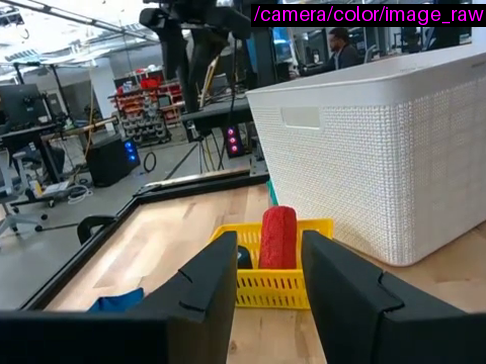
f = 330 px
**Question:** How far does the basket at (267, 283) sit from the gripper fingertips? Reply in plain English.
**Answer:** The Euclidean distance from the gripper fingertips to the basket at (267, 283) is 250 mm.

